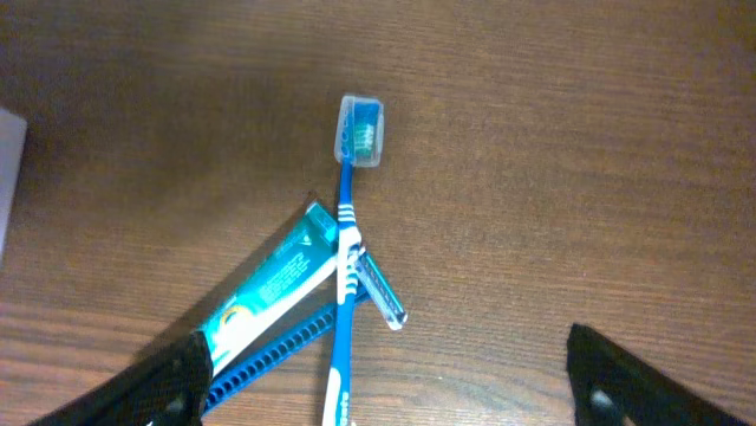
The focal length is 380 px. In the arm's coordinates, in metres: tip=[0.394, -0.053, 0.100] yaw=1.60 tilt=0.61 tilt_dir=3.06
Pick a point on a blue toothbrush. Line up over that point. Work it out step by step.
Blue toothbrush: pixel (344, 237)
Spot straight below the gripper: (359, 313)
Error right in the picture: about -0.009 m
Error up in the picture: about 0.038 m
Picture right, in the arm's axes = (cos(yaw), sin(yaw)) = (cos(1.60), sin(1.60)) = (-0.029, 1.000)
Picture up, in the arm's axes = (-sin(yaw), cos(yaw)) = (-1.000, -0.029)
Move = error right * picture right + error up * picture up = -0.009 * (-0.029, 1.000) + 0.038 * (-1.000, -0.029) = (-0.038, -0.010) m
Goal = tip + move = (0.394, -0.053) + (-0.038, -0.010) = (0.356, -0.063) m
Length of the move = sqrt((-0.038)^2 + (-0.010)^2) = 0.039 m
Already lined up (within 0.02 m)? 0.039 >= 0.02, so no
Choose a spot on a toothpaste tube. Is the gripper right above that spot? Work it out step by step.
Toothpaste tube: pixel (274, 288)
Spot straight below the gripper: (359, 313)
Error right in the picture: about -0.043 m
Error up in the picture: about 0.013 m
Picture right, in the arm's axes = (cos(yaw), sin(yaw)) = (cos(1.60), sin(1.60)) = (-0.029, 1.000)
Picture up, in the arm's axes = (-sin(yaw), cos(yaw)) = (-1.000, -0.029)
Move = error right * picture right + error up * picture up = -0.043 * (-0.029, 1.000) + 0.013 * (-1.000, -0.029) = (-0.012, -0.043) m
Goal = tip + move = (0.394, -0.053) + (-0.012, -0.043) = (0.382, -0.096) m
Length of the move = sqrt((-0.012)^2 + (-0.043)^2) = 0.045 m
Lined up (within 0.02 m)? 0.045 >= 0.02, so no
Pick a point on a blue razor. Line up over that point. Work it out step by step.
Blue razor: pixel (380, 290)
Spot straight below the gripper: (359, 313)
Error right in the picture: about 0.010 m
Error up in the picture: about 0.013 m
Picture right, in the arm's axes = (cos(yaw), sin(yaw)) = (cos(1.60), sin(1.60)) = (-0.029, 1.000)
Picture up, in the arm's axes = (-sin(yaw), cos(yaw)) = (-1.000, -0.029)
Move = error right * picture right + error up * picture up = 0.010 * (-0.029, 1.000) + 0.013 * (-1.000, -0.029) = (-0.013, 0.010) m
Goal = tip + move = (0.394, -0.053) + (-0.013, 0.010) = (0.381, -0.043) m
Length of the move = sqrt((-0.013)^2 + 0.010^2) = 0.016 m
Already lined up (within 0.02 m)? 0.016 < 0.02, so yes
